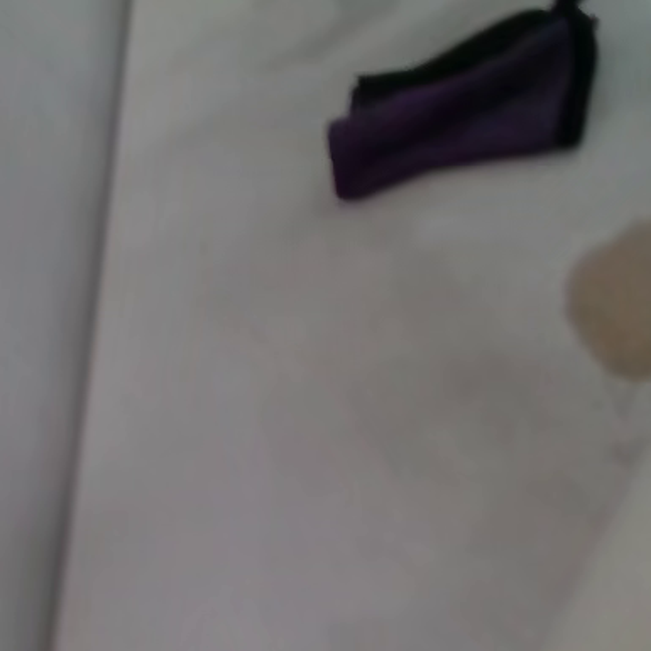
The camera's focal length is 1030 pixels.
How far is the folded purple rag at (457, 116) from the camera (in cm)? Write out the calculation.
Physical size ≈ 13.2 cm
Edges: (335, 189), (596, 35)
Size in pixels = √((596 − 335)² + (189 − 35)²) = 303 px
Depth = focal length × physical size ÷ size in pixels = 1030 × 13.2 ÷ 303 = 44.9 cm
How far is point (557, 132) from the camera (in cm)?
42.5
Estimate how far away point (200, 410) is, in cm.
50.3
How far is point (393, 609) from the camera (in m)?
0.40
